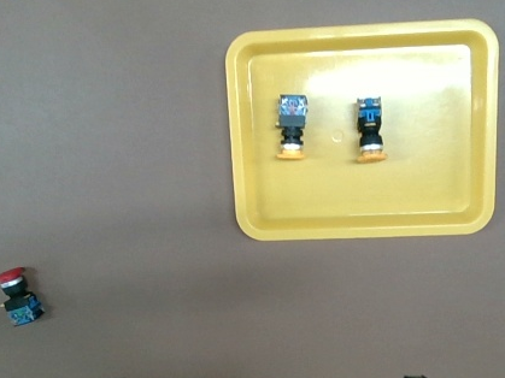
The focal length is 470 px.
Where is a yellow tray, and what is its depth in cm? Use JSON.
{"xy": [432, 70], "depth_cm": 59.4}
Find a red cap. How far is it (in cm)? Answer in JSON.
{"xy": [13, 273], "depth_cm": 66.4}
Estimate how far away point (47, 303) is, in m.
0.688
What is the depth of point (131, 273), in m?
0.670
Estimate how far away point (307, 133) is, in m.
0.619
